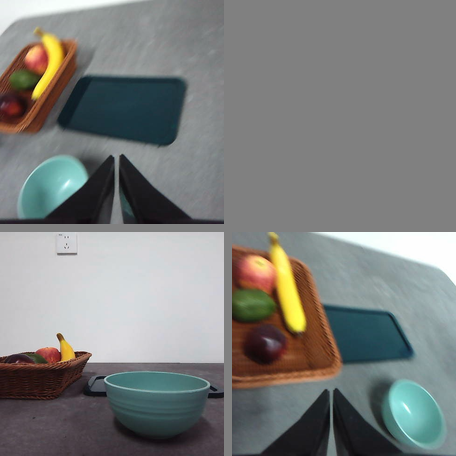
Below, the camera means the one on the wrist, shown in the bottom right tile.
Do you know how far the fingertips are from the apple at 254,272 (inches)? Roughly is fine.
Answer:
13 inches.
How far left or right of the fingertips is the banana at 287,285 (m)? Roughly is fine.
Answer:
Left 0.09 meters.
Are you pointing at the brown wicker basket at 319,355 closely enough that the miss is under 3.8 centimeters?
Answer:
No.
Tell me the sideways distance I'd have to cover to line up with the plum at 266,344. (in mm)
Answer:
Left 95 millimeters.
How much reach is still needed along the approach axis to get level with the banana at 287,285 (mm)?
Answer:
318 millimeters.
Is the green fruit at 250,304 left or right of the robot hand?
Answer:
Left.
